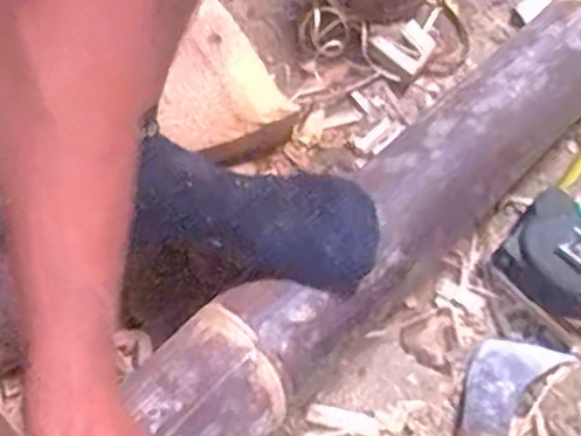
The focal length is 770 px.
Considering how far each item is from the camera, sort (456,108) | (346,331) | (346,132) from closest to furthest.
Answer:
(346,331)
(456,108)
(346,132)

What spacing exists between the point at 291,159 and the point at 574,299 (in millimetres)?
226

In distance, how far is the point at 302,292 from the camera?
471 mm

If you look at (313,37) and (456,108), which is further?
(313,37)

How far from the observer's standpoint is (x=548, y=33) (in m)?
0.623

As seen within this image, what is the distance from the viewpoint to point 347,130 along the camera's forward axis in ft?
2.152

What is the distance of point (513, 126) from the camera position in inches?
22.39

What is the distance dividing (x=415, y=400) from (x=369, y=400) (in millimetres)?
31

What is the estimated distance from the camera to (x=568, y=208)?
0.605 meters

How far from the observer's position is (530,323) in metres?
0.603

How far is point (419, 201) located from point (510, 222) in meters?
0.146

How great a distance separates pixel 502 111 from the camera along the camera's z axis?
0.572m

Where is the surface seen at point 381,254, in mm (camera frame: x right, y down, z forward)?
(52, 21, 491)

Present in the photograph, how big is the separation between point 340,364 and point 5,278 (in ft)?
0.787

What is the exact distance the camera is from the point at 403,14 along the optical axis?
69.7 centimetres

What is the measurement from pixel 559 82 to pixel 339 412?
283 millimetres

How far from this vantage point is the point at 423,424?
1.822ft

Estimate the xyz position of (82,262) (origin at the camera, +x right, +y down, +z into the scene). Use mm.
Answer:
(-85, 18, 305)

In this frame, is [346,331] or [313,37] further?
[313,37]

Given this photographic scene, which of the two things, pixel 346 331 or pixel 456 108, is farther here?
pixel 456 108

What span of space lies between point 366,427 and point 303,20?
33.8 centimetres

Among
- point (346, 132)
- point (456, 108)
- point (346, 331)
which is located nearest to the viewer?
point (346, 331)

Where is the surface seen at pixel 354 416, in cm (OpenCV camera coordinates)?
(3.9, 13.4, 55.0)
